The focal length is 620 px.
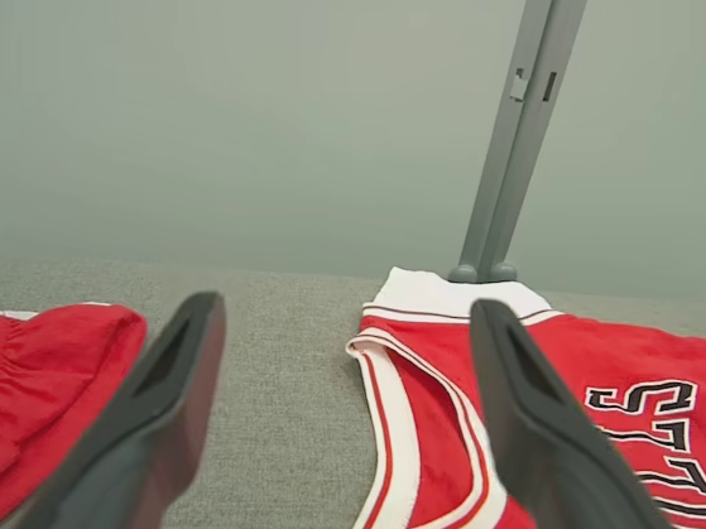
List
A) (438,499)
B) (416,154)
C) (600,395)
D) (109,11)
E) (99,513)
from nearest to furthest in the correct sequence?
(99,513)
(438,499)
(600,395)
(109,11)
(416,154)

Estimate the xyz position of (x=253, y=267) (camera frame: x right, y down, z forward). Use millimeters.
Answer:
(-117, 3, 720)

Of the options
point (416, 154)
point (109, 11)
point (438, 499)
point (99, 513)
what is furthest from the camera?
point (416, 154)

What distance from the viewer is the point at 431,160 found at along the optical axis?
0.712 meters

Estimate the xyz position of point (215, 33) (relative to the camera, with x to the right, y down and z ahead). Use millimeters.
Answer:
(-130, -219, 585)

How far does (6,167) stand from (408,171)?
0.425 metres

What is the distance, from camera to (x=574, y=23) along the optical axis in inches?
26.51

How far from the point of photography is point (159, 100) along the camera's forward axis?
603mm

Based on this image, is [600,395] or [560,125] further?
[560,125]

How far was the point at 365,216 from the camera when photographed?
727 mm

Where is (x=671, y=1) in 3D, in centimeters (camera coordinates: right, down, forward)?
(34.4, -28.5, 68.2)

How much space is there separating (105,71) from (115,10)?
5.6cm

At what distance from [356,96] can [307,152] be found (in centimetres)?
7.8

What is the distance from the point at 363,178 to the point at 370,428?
0.429 meters

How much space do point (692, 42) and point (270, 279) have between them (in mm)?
572

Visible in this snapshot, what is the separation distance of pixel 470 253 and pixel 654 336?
0.383m

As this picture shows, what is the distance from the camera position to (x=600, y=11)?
0.677m

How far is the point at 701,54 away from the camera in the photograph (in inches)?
28.07

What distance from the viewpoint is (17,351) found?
28.5cm

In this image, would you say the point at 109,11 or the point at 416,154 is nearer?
the point at 109,11

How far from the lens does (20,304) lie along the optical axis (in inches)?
14.61

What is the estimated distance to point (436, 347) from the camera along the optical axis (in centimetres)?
38.3
